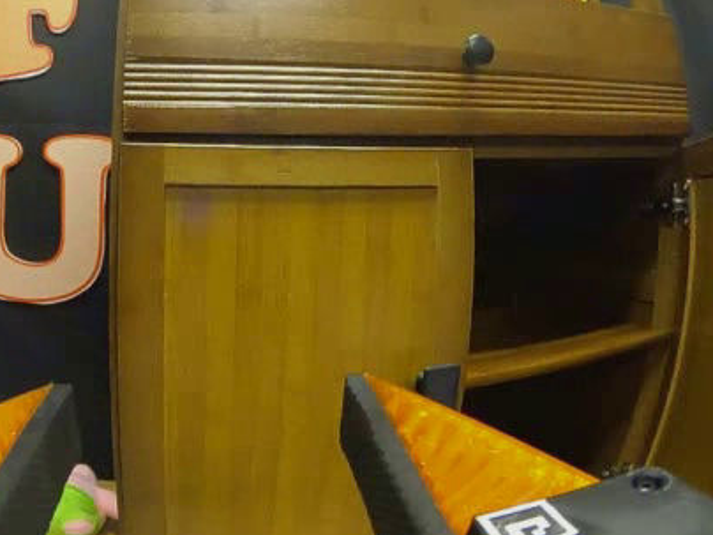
(1) Ranking the wooden shoe cabinet at (392,53) and the green plush toy at (78,507) by distance from the camera, which comes out farther?
(A) the green plush toy
(B) the wooden shoe cabinet
Solution: (A) the green plush toy
(2) Relative to the camera, is point (302,122) nearer than point (37,154)?
(A) Yes
(B) No
Solution: (A) Yes
(3) hey which is further back, the knob at (477,53) or point (99,212)
(A) point (99,212)
(B) the knob at (477,53)
Solution: (A) point (99,212)
